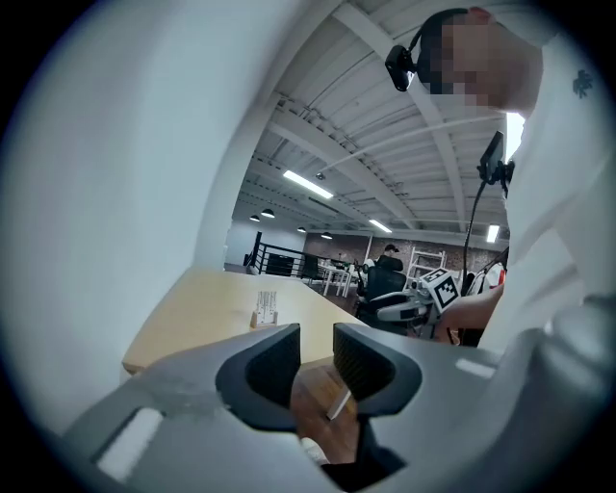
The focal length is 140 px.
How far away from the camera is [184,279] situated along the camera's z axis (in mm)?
681

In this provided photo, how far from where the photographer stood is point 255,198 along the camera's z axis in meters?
4.210

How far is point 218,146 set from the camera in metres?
0.790

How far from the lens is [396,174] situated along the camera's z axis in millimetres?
2659

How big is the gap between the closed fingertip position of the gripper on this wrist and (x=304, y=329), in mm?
566

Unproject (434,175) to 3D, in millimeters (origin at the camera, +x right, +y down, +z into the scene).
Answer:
(2465, -1435, 2183)

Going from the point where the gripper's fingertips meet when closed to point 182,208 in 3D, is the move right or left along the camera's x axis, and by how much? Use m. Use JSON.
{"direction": "left", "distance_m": 0.593}

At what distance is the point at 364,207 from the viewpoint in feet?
14.356

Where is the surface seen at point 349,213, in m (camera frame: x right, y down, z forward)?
(1.259, -1.100, 4.443)

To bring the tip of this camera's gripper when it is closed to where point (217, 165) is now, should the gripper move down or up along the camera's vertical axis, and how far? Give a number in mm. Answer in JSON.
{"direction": "up", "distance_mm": 751}

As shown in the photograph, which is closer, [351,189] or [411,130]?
[411,130]

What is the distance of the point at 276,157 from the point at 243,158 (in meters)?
1.953

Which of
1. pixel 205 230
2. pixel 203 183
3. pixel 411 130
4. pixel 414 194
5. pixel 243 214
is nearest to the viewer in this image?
pixel 203 183

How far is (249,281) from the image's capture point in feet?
3.424

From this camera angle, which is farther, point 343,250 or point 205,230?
point 343,250

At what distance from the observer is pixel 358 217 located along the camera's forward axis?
14.833 ft

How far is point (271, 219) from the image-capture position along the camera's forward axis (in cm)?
442.5

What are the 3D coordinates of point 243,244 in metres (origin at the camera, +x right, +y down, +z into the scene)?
(-2.047, -0.119, 4.210)

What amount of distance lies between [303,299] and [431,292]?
32.05 inches

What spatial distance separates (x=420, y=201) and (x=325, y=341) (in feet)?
13.952

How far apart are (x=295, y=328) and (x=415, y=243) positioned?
5.289m

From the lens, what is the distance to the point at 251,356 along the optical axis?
57 millimetres

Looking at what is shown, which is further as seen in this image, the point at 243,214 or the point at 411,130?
the point at 243,214

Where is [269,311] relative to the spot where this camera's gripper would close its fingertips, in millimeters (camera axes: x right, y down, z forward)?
(-172, 201, 433)

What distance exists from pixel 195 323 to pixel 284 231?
4.293 metres

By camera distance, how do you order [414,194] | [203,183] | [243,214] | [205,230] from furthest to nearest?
[243,214] > [414,194] > [205,230] > [203,183]

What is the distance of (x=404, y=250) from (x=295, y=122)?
14.927 feet
